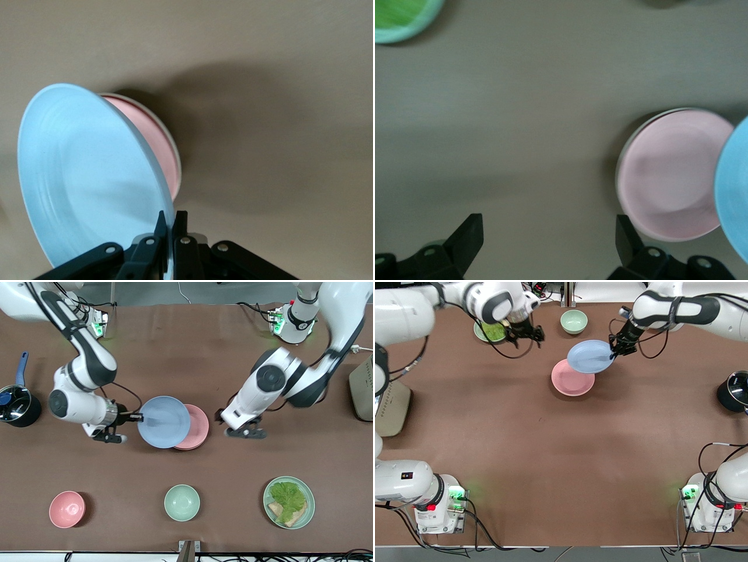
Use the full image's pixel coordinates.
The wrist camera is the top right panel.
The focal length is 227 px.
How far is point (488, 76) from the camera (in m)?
0.324
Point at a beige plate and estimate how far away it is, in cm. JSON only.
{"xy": [618, 170], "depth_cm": 32.5}
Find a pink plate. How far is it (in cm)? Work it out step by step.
Pixel: (672, 175)
Opposite edges: (661, 240), (680, 107)
Size in pixels = sqrt((680 - 661)^2 + (240 - 107)^2) = 134 px
Real size ≈ 20.1 cm
Depth = focal length * real size / size in pixels = 227 * 20.1 / 134 = 34.1 cm
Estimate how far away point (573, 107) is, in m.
0.338
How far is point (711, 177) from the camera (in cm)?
35.0
